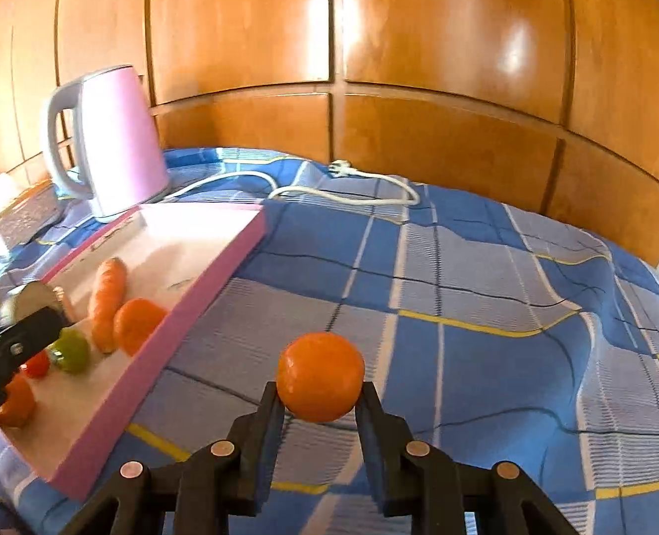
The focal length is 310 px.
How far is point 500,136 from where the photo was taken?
40.7 centimetres

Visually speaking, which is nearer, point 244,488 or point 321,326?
point 244,488

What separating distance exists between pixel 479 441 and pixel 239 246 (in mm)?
234

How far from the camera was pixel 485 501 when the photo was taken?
5.5 centimetres

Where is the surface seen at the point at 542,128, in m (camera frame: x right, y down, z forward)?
(0.347, -0.241, 0.374)

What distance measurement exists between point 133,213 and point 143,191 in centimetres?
7.8

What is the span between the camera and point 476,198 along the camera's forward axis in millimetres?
432

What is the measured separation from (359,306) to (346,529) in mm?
162

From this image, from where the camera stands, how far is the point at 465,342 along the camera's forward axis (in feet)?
0.665

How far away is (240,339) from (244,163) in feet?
1.323

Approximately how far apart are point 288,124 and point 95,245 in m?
0.360

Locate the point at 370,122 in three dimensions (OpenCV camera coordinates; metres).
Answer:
(0.067, -0.238, 0.455)

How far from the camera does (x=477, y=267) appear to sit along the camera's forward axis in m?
0.284

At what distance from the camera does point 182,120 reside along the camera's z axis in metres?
0.511

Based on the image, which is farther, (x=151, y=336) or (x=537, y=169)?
(x=537, y=169)

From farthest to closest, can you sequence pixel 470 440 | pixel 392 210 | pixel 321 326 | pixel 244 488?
1. pixel 392 210
2. pixel 321 326
3. pixel 470 440
4. pixel 244 488

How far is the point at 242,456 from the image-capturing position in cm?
6.9

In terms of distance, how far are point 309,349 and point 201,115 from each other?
1.853 ft

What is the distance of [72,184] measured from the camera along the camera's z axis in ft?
1.002

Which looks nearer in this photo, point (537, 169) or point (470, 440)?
point (470, 440)

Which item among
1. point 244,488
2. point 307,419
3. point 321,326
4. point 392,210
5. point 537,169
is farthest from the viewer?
point 537,169

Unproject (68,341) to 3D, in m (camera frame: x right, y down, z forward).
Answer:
(-0.172, 0.042, 0.143)

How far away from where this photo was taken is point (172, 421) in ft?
0.452
